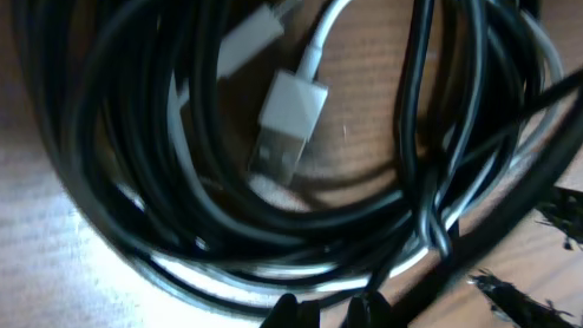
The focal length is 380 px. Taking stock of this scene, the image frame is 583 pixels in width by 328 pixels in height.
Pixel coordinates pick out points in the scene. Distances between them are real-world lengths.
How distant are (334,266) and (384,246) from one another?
0.69 inches

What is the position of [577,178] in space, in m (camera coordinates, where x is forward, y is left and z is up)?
(0.178, -0.143, -0.007)

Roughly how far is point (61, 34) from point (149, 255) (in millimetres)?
54

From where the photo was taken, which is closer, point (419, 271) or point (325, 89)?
point (325, 89)

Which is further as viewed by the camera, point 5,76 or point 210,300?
point 210,300

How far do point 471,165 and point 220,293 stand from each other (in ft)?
0.298

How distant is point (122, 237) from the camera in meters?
0.093

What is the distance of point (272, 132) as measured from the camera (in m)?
0.102

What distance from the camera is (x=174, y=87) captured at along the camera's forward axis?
8.6 centimetres

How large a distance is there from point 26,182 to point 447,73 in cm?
11.2

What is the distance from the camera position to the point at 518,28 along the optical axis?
103mm

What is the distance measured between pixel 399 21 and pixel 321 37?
0.023 meters

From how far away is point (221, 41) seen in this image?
0.083 meters

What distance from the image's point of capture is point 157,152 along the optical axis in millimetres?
89

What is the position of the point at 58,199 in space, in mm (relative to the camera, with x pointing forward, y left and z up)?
(92, 53, -8)

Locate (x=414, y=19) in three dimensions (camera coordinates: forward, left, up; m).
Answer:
(0.100, -0.033, 0.038)

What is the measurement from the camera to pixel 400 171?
0.398 ft

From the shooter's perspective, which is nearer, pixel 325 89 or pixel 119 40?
pixel 119 40

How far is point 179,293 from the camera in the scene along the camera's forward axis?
0.112 meters

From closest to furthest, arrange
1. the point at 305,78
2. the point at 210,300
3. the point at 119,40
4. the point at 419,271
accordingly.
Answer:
the point at 119,40 → the point at 305,78 → the point at 210,300 → the point at 419,271

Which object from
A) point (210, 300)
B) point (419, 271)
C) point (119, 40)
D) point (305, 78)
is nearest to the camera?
point (119, 40)

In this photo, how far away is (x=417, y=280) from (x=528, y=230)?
0.077 metres

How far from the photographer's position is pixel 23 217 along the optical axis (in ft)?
0.300
